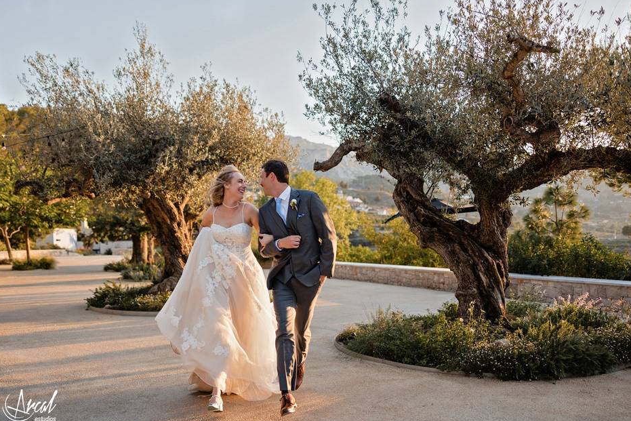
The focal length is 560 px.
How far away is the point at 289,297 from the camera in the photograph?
5231 mm

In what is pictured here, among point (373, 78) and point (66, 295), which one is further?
point (66, 295)

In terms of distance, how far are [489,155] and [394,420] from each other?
4160 mm

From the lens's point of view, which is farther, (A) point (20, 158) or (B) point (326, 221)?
(A) point (20, 158)

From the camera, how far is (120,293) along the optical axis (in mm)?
13110

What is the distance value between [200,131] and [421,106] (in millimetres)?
6066

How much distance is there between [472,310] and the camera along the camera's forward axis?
792 cm

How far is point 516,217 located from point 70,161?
63.2m

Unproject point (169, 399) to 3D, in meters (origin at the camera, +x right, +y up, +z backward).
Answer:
(-1.44, -1.86, -5.51)

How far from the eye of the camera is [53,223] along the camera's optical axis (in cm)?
2810

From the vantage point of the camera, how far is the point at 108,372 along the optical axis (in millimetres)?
6786

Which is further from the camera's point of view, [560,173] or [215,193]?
[560,173]

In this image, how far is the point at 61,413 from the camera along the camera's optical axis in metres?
5.17

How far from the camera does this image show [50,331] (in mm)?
9986

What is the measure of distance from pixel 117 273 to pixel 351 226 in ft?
101

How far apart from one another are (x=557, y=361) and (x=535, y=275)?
811 cm

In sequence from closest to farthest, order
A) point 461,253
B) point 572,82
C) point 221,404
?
point 221,404 → point 572,82 → point 461,253

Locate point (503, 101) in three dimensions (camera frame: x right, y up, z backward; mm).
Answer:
(2345, 1358, -6933)

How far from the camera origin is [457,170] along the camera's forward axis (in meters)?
7.62

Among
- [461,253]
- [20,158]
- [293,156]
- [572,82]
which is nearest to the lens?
[572,82]

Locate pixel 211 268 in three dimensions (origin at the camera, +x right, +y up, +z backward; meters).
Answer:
(-1.04, -0.58, -5.58)

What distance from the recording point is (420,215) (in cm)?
822

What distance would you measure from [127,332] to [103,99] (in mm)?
5299
